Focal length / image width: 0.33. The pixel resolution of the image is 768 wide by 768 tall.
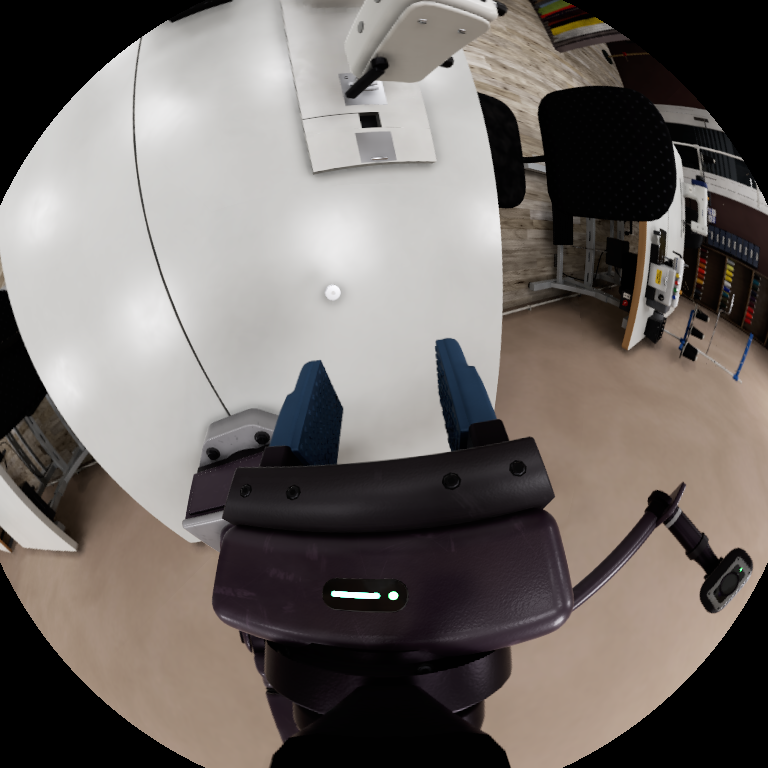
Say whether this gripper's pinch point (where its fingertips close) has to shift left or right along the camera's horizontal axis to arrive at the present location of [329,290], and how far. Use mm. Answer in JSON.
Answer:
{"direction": "left", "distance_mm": 76}

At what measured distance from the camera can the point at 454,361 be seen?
0.100 meters

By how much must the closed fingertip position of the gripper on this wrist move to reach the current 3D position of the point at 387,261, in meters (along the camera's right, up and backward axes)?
(0.005, 0.178, -0.216)

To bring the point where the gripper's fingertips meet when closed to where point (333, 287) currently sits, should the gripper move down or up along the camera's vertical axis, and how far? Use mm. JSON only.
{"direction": "up", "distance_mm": 131}

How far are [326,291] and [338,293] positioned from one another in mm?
17

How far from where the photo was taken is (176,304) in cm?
26.4

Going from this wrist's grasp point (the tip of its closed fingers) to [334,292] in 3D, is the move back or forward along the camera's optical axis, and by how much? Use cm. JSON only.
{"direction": "forward", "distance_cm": 20.6}

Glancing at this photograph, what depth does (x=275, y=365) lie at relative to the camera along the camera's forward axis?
36.9cm

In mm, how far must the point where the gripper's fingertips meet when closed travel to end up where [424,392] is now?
379

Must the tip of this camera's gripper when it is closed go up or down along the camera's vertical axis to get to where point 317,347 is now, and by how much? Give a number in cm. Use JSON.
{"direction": "up", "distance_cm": 5.3}

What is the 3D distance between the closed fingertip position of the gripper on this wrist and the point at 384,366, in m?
0.308

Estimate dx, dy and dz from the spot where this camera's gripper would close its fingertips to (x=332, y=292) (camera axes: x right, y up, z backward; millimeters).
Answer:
(-72, 125, -205)

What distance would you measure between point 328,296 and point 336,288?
1.6cm

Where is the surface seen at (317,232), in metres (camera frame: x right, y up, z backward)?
(-0.089, 0.203, -0.293)

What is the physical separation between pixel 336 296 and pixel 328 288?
0.055 ft

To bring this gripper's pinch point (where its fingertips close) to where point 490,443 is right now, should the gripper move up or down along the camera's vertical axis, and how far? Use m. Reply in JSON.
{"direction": "down", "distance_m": 0.021}

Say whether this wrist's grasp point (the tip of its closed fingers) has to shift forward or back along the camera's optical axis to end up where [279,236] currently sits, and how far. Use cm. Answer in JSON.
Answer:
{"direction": "forward", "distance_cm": 14.7}

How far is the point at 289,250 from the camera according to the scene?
0.962ft

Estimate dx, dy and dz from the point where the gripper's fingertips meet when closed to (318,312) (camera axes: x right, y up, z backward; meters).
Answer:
(-0.095, 0.101, -0.221)

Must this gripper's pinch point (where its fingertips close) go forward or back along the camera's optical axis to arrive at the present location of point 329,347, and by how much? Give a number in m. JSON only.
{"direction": "forward", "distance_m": 0.255}
